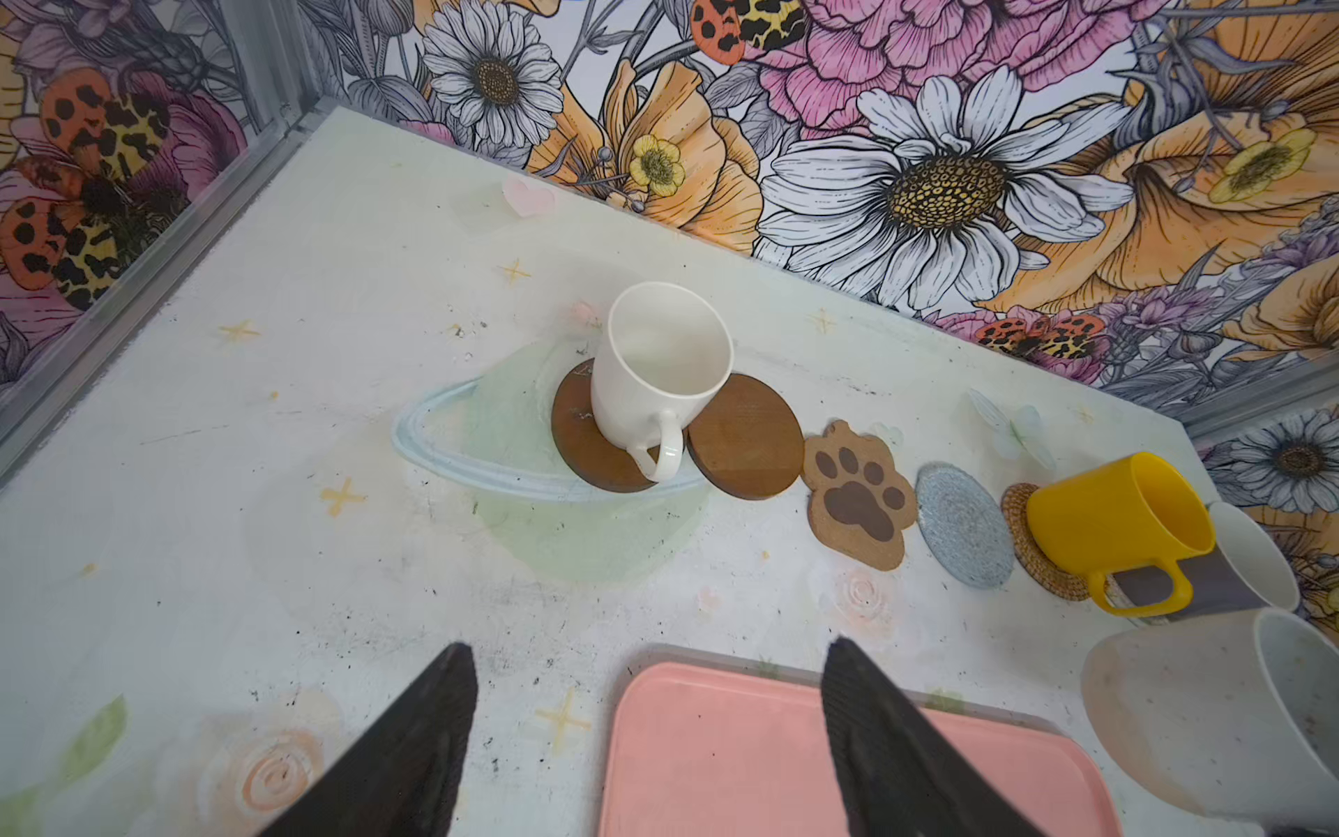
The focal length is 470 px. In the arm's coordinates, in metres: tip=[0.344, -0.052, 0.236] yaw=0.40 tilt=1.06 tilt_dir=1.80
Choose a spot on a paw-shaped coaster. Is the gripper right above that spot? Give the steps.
Paw-shaped coaster: pixel (862, 503)
Where the gripper would land: (533, 711)
Error right in the picture ~ 0.263 m
Error up in the picture ~ 0.144 m
Picture right, in the arm's axes = (cos(yaw), sin(yaw)) = (cos(0.40), sin(0.40)) = (0.921, 0.389)
Picture up, in the arm's axes = (-sin(yaw), cos(yaw)) = (-0.389, 0.921)
Move = error right * picture right + error up * picture up = 0.263 * (0.921, 0.389) + 0.144 * (-0.389, 0.921) = (0.186, 0.235) m
Goal = tip + move = (0.344, -0.052) + (0.186, 0.235) = (0.530, 0.183) m
Distance to move = sqrt(0.186**2 + 0.235**2) = 0.300 m
Lined up (within 0.02 m)? 0.300 >= 0.02, so no
